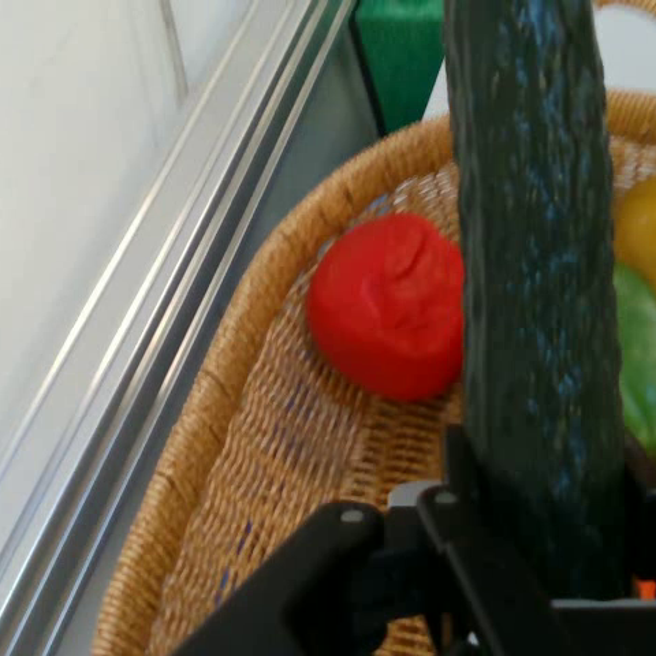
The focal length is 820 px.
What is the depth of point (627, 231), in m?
0.337
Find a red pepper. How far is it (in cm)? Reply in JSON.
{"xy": [386, 294], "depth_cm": 33.1}
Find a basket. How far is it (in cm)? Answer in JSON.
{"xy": [276, 438], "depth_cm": 35.4}
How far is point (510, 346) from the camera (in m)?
0.146
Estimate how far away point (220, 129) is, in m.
0.564
